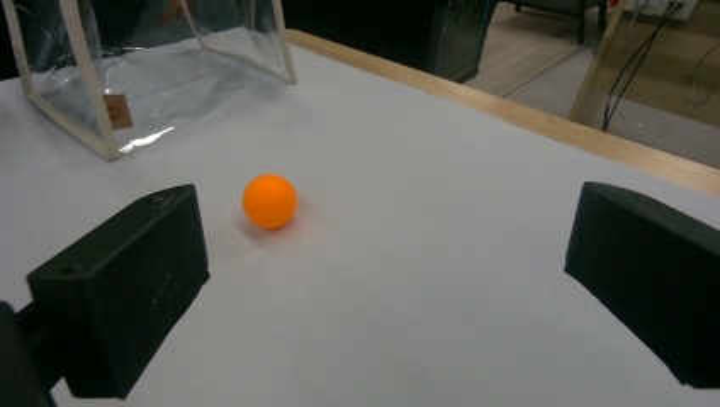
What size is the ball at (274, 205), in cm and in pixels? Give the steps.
Real size ≈ 4.0 cm
Edges: (250, 182), (290, 221)
Apparent size = √((290 − 250)² + (221 − 182)²) = 56 px
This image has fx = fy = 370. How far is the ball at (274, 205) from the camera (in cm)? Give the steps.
Distance from the camera = focal length × real size ÷ apparent size = 370 × 4.0 ÷ 56 = 26.4 cm
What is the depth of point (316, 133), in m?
0.392
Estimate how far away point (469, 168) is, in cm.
35.0
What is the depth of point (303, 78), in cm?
49.8
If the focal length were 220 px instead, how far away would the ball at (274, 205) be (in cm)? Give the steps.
Distance from the camera = focal length × real size ÷ apparent size = 220 × 4.0 ÷ 56 = 15.7 cm
